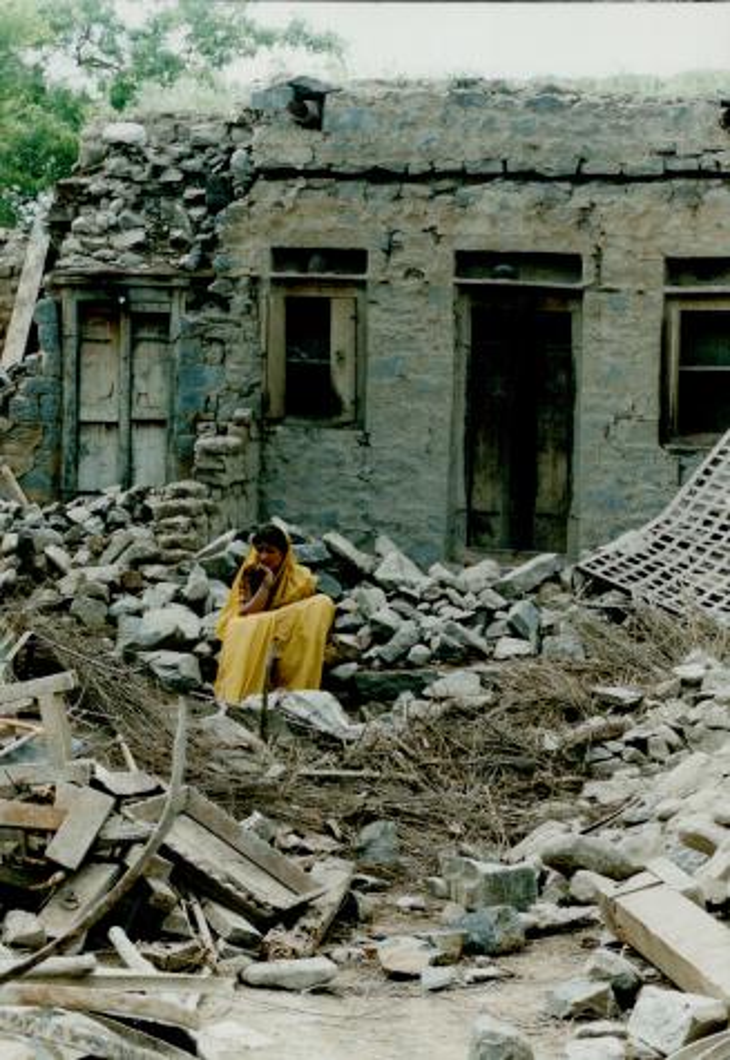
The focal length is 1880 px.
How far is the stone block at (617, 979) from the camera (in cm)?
617.6
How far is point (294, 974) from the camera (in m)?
6.434
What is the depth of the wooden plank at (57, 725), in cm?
734.4
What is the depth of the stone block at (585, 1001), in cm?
602.3
